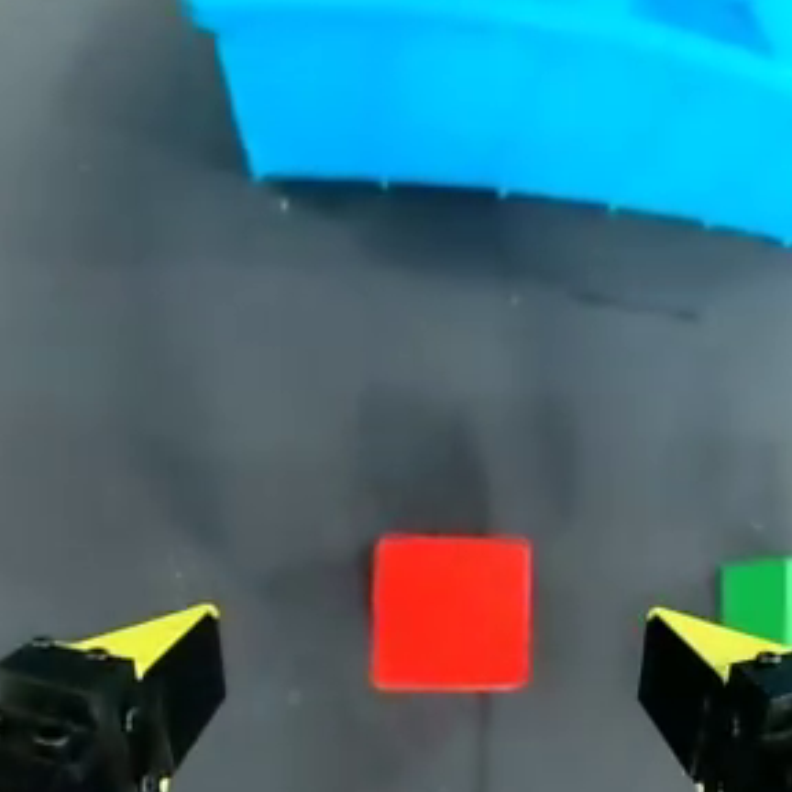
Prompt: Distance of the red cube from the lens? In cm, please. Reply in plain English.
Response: It's about 10 cm away.

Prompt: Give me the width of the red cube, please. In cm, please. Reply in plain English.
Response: The red cube: about 3 cm.

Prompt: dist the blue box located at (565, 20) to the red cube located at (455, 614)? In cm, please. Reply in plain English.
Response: Roughly 12 cm in a straight line.

